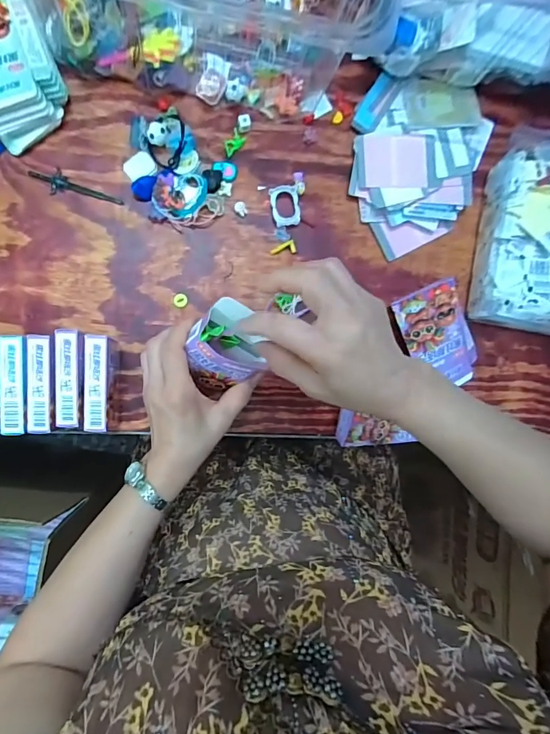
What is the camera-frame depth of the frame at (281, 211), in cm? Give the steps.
Edges: (284, 185), (284, 228)
Physical size across the line of sight ≈ 4.9 cm
Apparent size = 228 - 185 = 43 px
Focal length ≈ 420 px
Distance = focal length · physical size / apparent size = 420 · 4.9 / 43 = 47.9 cm
